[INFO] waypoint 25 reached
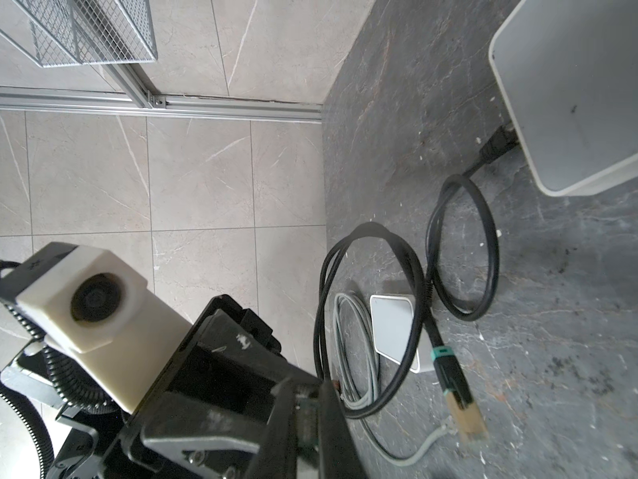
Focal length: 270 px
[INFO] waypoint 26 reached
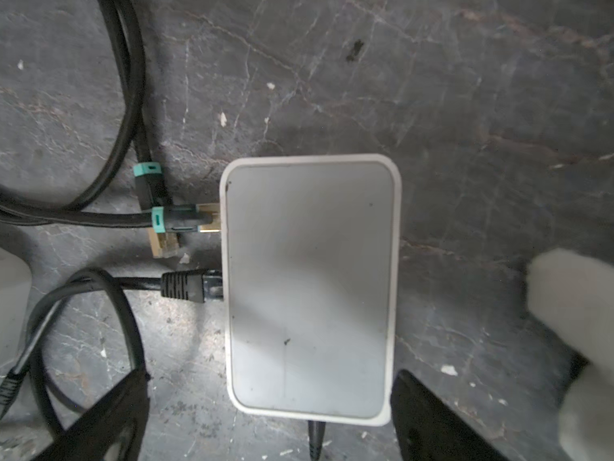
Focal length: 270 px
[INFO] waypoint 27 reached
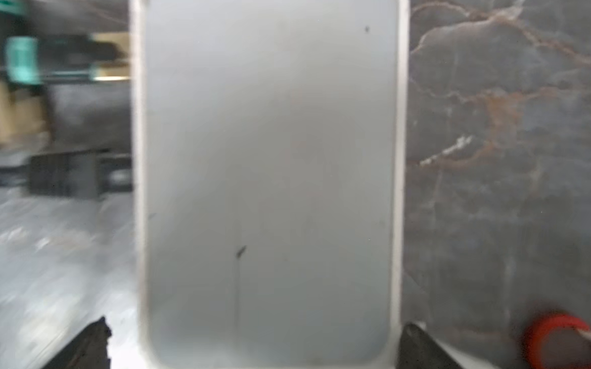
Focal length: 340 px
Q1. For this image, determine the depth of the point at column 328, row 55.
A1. 8.6 cm

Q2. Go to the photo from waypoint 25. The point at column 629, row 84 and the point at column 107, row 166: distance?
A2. 82.8 cm

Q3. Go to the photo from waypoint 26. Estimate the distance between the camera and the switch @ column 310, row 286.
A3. 11.2 cm

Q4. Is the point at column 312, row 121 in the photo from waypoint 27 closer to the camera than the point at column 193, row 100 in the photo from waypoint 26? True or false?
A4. True

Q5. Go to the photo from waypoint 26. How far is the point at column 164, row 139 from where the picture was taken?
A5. 12.8 cm

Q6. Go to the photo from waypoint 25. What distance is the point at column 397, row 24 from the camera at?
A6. 31.2 cm

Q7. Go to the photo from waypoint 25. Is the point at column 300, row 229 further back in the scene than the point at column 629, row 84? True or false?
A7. True

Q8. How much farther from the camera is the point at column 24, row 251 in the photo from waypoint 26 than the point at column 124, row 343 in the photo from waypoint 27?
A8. 2.5 cm

